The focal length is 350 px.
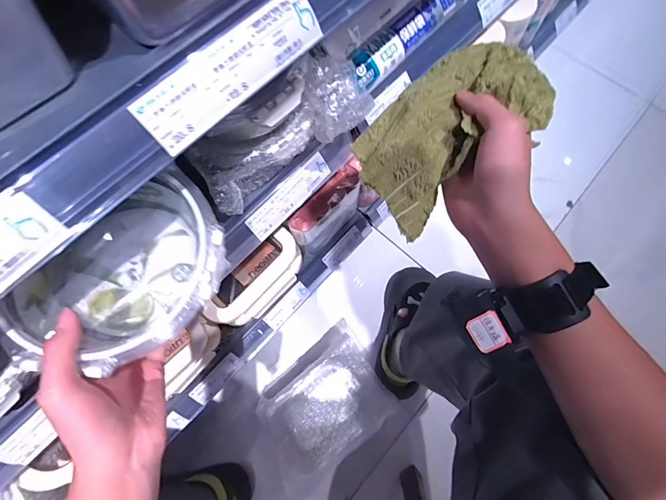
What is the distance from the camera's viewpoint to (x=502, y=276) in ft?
0.88

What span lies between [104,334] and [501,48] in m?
0.41

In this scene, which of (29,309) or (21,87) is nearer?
(21,87)

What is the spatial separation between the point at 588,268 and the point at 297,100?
0.894ft

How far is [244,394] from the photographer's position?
2.481 feet

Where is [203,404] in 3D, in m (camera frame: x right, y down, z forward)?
(-0.223, 0.264, 0.612)

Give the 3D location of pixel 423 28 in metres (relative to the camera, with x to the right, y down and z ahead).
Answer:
(0.119, -0.293, 0.447)

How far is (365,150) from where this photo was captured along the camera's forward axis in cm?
33.6

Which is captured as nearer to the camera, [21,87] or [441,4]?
[21,87]

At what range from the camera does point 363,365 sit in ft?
2.19

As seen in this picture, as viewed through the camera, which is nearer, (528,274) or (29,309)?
(528,274)

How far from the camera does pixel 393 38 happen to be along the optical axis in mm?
432

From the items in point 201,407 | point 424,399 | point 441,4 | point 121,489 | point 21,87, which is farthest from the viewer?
point 424,399

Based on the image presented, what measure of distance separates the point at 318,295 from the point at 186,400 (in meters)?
0.34

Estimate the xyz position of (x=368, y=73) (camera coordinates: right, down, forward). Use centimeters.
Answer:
(4.4, -22.3, 42.8)

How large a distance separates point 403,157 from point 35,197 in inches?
10.06

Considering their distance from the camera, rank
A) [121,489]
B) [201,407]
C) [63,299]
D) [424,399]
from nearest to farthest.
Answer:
[121,489]
[63,299]
[201,407]
[424,399]

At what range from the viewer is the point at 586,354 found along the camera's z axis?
0.795 ft

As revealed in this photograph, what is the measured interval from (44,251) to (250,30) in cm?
19.0

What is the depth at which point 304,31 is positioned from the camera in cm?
24.7

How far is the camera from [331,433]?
0.63 m

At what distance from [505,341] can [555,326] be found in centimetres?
3.4

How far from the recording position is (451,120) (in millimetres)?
275
